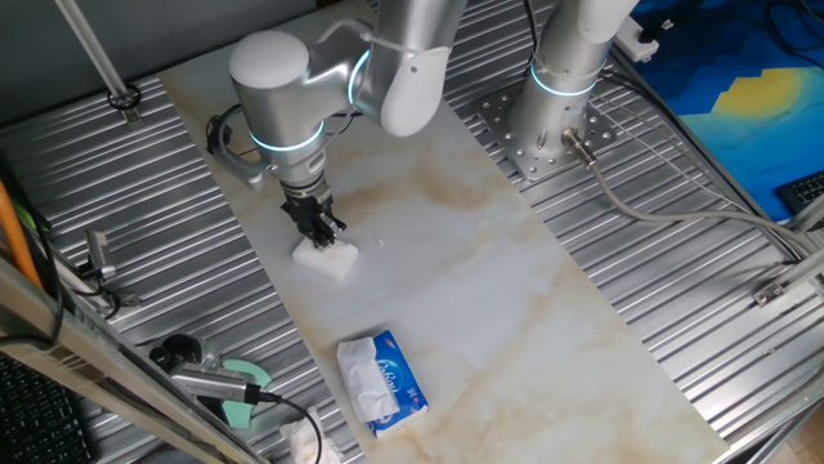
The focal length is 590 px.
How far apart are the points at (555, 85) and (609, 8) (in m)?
0.19
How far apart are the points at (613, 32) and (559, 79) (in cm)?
11.9
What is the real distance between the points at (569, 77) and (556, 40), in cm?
7.7
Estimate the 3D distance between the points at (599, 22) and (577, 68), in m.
0.11
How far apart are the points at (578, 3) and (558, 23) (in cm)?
7.8
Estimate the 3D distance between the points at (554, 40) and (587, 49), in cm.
5.8
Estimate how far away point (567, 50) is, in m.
0.99
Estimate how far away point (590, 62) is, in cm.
101.3
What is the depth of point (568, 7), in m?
0.93
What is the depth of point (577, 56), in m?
1.00
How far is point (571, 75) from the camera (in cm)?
103.7
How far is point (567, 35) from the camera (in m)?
0.97
